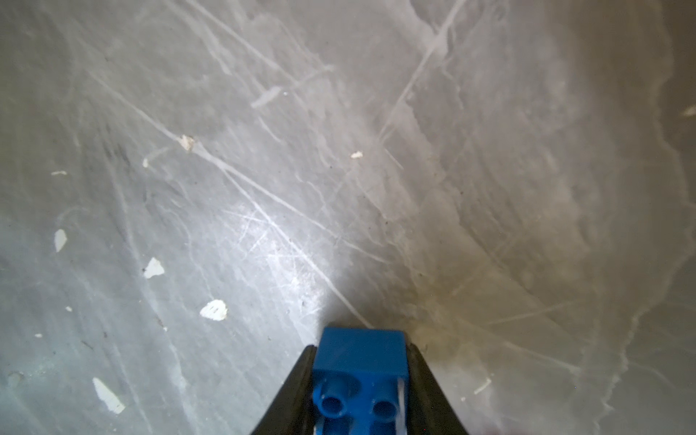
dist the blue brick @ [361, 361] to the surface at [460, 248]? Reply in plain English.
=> distance from the blue brick @ [361, 361] to the surface at [460, 248] is roughly 5.0 cm
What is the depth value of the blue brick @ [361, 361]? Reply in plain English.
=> The camera sees the blue brick @ [361, 361] at a depth of 8.1 cm.
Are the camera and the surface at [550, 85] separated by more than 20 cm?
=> No
